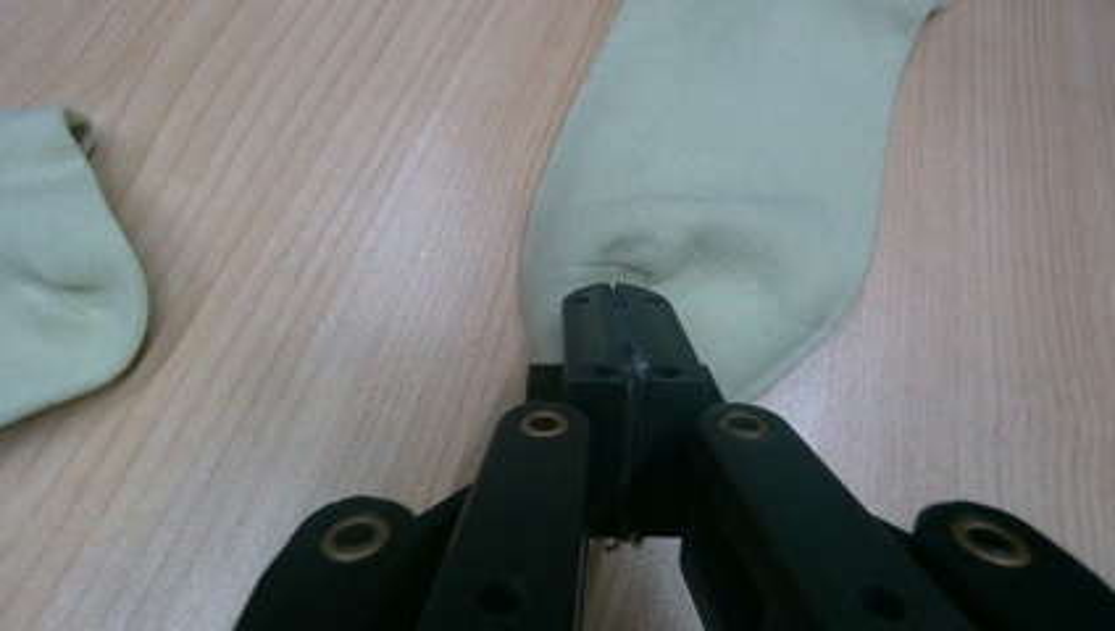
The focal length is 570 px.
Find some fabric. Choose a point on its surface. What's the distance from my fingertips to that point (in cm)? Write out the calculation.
Where the fingertips would meet: at (606, 353), depth ≈ 11.4 cm
Fabric: at (724, 169), depth ≈ 11.8 cm
Forward = object depth - fingertip depth = 11.8 - 11.4 = 0.4 cm
Right of the fingertips ≈ 2.5 cm
Down from the fingertips ≈ -3.8 cm
Straight-line distance = √(forward² + right² + down²) = √(0.4² + 2.5² + (-3.8)²) = 4.6 cm
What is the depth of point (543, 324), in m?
0.108
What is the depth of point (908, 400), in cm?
11.3
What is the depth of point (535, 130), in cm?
14.0
